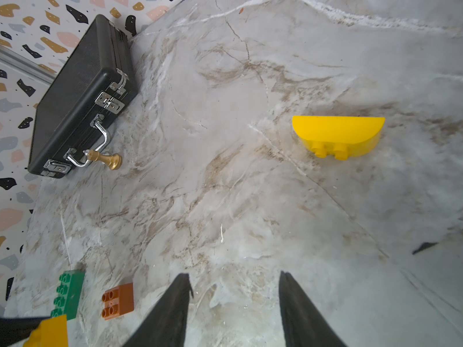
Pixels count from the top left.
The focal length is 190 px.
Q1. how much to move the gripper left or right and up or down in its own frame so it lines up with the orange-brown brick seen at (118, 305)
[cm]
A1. It's 14.6 cm left and 15.8 cm down.

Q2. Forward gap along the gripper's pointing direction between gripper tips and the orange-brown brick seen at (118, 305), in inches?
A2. It's 3.3 in.

